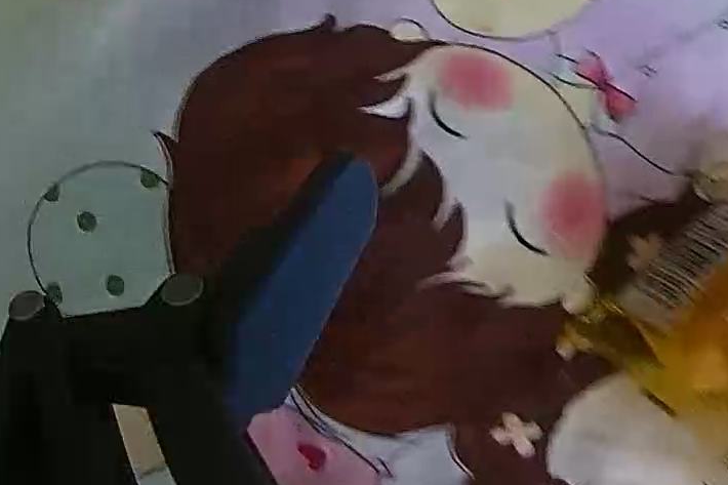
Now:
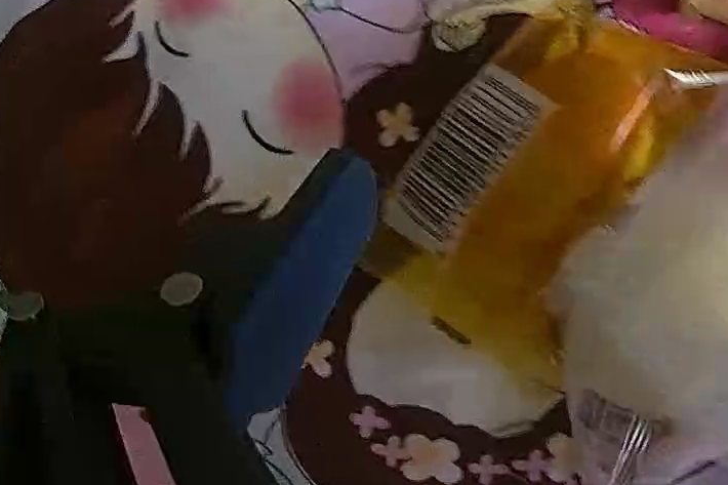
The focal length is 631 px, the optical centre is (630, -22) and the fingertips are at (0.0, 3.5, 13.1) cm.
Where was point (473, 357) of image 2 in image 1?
[667, 462]
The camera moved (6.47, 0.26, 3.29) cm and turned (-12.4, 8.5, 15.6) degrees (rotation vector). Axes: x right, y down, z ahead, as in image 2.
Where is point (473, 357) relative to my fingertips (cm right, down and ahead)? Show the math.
Same point in image 1: (667, 462)
Lens distortion: too large to triangulate
Estimated depth ≈ 14.9 cm
Right of the camera ≈ -4.4 cm
Down from the camera ≈ 10.6 cm
Offset = (right, down, depth) - fingertips = (-4.4, 10.6, 14.9) - (0.0, 3.5, 13.1) = (-4.4, 7.1, 1.8) cm
Between the fingers? no
